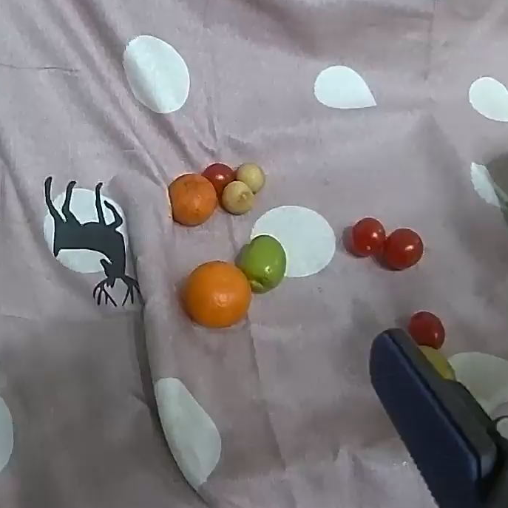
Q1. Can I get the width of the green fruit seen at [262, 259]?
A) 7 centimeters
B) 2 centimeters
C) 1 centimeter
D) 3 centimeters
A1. D)

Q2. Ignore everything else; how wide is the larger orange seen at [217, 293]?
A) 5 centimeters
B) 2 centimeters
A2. A)

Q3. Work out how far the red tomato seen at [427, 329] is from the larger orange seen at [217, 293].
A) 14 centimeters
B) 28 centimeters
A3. A)

